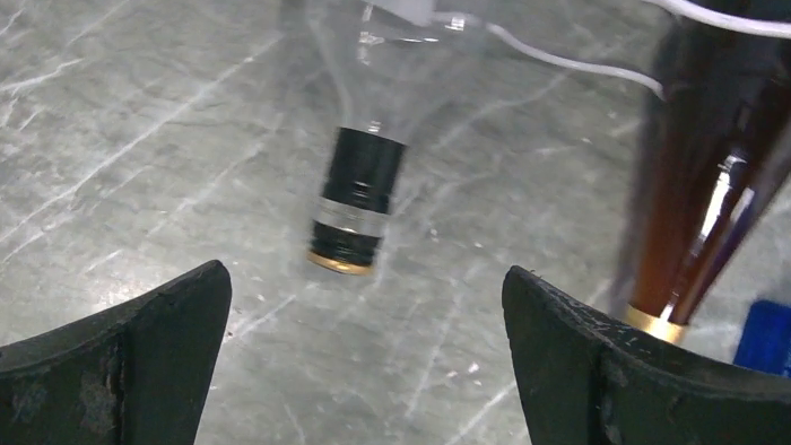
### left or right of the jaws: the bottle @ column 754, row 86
Right

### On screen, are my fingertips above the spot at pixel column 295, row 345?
Yes

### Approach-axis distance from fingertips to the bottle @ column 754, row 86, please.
101mm

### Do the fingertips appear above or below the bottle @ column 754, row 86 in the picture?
Below

